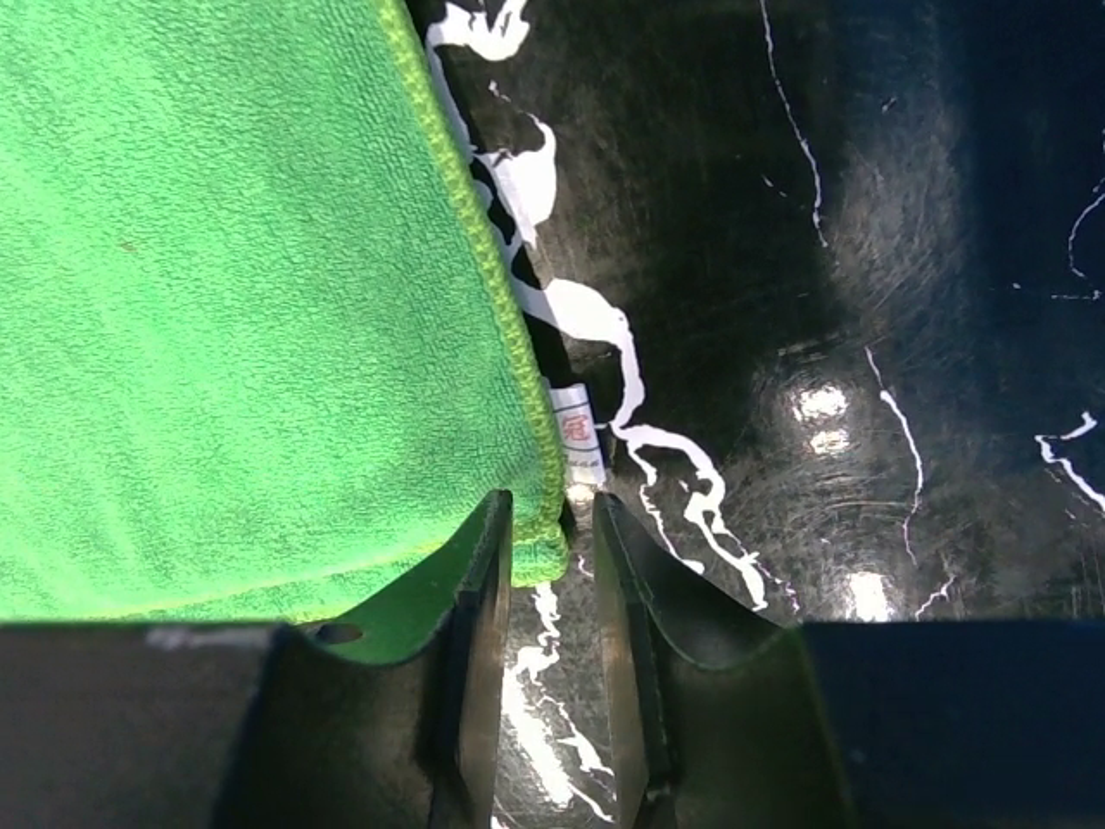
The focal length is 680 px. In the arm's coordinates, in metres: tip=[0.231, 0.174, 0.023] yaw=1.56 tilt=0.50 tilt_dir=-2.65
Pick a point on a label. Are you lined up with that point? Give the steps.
Label: pixel (582, 423)
Spot straight below the gripper: (562, 487)
Error right in the image ≈ 0.004 m
Error up in the image ≈ 0.014 m
Image right, in the arm's axes = (cos(yaw), sin(yaw)) = (cos(1.56), sin(1.56)) = (0.011, 1.000)
Image up, in the arm's axes = (-sin(yaw), cos(yaw)) = (-1.000, 0.011)
Move = error right · image right + error up · image up = 0.004 · (0.011, 1.000) + 0.014 · (-1.000, 0.011) = (-0.014, 0.004) m
Target = tip + move = (0.231, 0.174) + (-0.014, 0.004) = (0.217, 0.178) m
Length of the move = √((-0.014)² + 0.004²) = 0.015 m
Lined up (within 0.02 m)? 0.015 < 0.02, so yes
